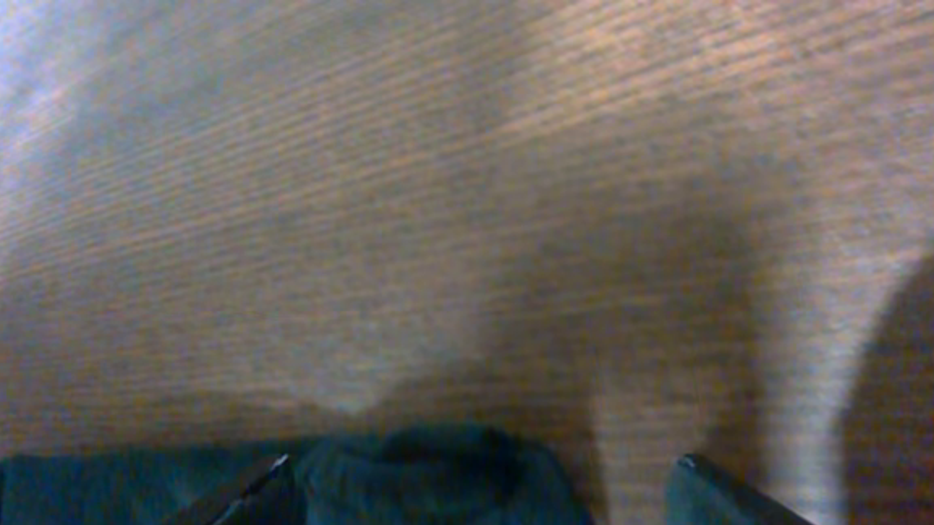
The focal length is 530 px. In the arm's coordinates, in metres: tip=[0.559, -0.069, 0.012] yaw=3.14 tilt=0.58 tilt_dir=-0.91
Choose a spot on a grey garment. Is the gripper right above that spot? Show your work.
Grey garment: at (441, 503)
Going straight down, the gripper lands at: (507, 460)
Offset right in the image: about -0.013 m
Offset up in the image: about -0.010 m
Image right, in the arm's axes = (cos(yaw), sin(yaw)) = (cos(3.14), sin(3.14)) = (-1.000, 0.002)
Image up, in the arm's axes = (-sin(yaw), cos(yaw)) = (-0.002, -1.000)
Move = offset right * image right + offset up * image up = -0.013 * (-1.000, 0.002) + (-0.010) * (-0.002, -1.000) = (0.013, 0.010) m
Target = tip + move = (0.559, -0.069) + (0.013, 0.010) = (0.572, -0.059) m
Length of the move = sqrt(0.013^2 + 0.010^2) = 0.016 m
Lined up (within 0.02 m)? 0.016 < 0.02, so yes
